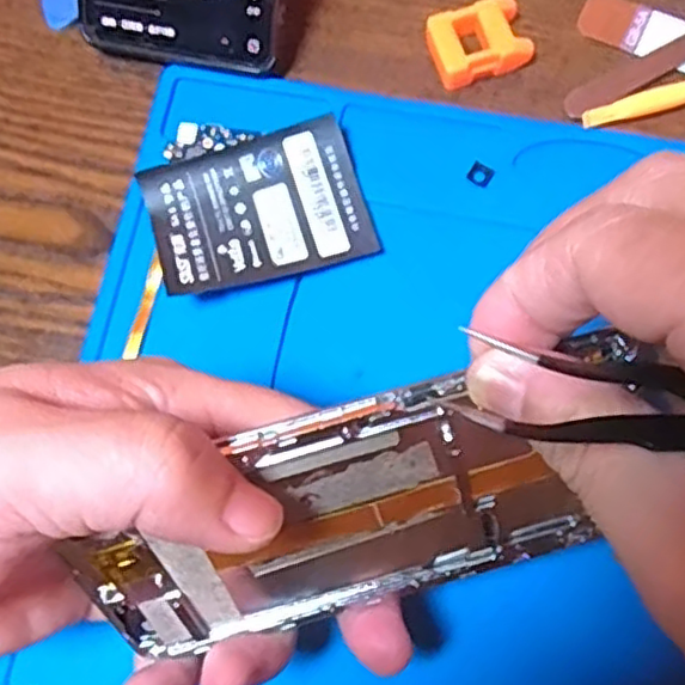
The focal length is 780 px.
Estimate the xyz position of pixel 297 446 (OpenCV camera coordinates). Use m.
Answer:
(-0.010, 0.023, 0.172)

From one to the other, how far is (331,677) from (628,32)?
0.825ft

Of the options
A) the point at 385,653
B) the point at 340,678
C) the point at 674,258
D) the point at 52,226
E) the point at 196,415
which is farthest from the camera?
the point at 52,226

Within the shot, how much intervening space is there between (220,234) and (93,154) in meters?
0.06

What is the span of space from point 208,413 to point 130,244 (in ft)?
0.39

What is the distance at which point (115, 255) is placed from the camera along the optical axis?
286 mm

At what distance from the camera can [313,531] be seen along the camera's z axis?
19.2cm

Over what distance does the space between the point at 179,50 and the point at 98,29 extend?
30mm

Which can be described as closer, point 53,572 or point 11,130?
point 53,572

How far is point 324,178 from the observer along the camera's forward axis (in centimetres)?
28.1

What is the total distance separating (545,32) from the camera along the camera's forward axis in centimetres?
29.5

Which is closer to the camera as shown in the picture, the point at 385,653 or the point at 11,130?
the point at 385,653

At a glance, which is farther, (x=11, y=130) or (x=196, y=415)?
(x=11, y=130)

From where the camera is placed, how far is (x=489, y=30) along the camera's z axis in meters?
0.29

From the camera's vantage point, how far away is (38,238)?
29.4 centimetres

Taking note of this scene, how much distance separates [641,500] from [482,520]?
0.235 ft

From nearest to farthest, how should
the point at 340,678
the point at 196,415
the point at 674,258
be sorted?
the point at 674,258
the point at 196,415
the point at 340,678

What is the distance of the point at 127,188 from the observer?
0.955 ft

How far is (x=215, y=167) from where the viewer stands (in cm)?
28.3

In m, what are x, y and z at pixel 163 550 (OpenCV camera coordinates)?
(-0.043, 0.050, 0.189)

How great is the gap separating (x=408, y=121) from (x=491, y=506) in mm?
156

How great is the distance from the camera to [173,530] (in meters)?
0.15

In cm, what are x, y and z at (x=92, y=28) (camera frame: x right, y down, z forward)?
(-9.1, -11.5, 30.1)
